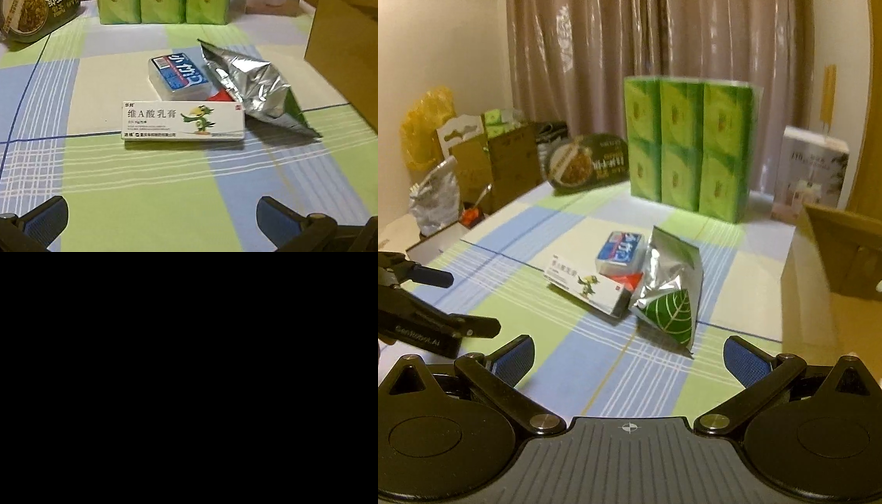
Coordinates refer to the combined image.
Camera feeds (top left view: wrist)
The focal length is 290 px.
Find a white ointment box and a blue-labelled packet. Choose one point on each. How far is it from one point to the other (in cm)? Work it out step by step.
White ointment box: at (184, 126), depth ≈ 28.1 cm
Blue-labelled packet: at (179, 74), depth ≈ 33.5 cm
Gap across the image ≈ 6.1 cm
Depth gap = 33.5 − 28.1 = 5.4 cm
Straight-line distance = √(gap across the image² + depth gap²) = √(6.1² + 5.4²) = 8.1 cm
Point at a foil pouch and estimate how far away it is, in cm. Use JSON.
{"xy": [258, 93], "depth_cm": 30.4}
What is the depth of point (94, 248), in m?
0.213
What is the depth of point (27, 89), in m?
0.365
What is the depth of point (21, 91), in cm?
36.1
